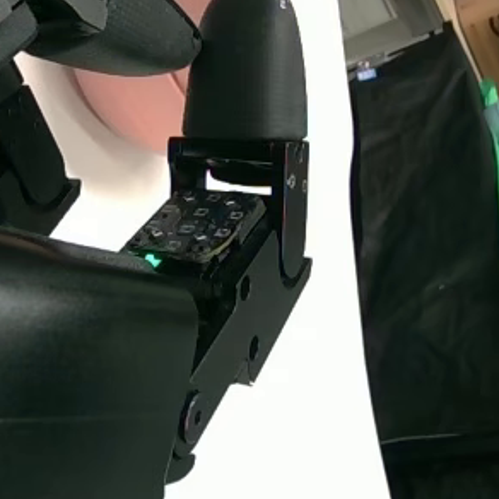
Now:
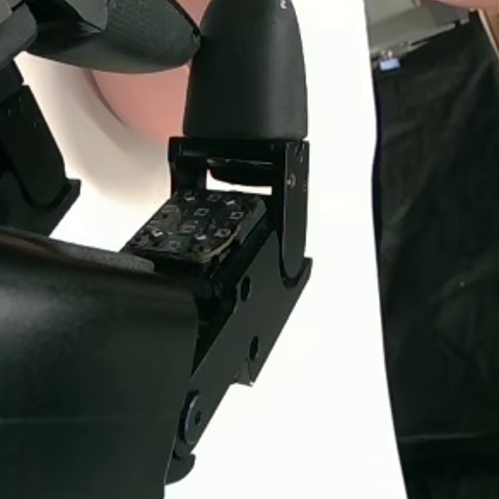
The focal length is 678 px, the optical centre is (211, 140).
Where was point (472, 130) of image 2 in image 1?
[448, 137]
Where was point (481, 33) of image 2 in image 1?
[455, 43]
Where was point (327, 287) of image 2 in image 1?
[307, 287]
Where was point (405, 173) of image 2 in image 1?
[384, 180]
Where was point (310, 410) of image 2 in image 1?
[291, 404]
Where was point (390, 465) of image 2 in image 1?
[371, 459]
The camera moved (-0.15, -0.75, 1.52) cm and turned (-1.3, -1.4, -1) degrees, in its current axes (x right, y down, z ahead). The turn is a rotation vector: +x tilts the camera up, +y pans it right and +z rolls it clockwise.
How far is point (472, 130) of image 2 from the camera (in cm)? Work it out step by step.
Same point in image 1: (448, 137)
Lens distortion: small
Corrected for the turn = (448, 137) rotated by (1.3, 1.4, 1) degrees = (467, 126)
Parallax in x = 467 − 472 = -5 px, too small to triangulate
Estimated depth ≈ 99.1 cm
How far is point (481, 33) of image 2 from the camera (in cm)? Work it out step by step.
Same point in image 1: (455, 43)
Lens distortion: small
Corrected for the turn = (455, 43) rotated by (1.3, 1.4, 1) degrees = (477, 31)
Parallax in x = 477 − 481 = -4 px, too small to triangulate
Estimated depth ≈ 109.2 cm
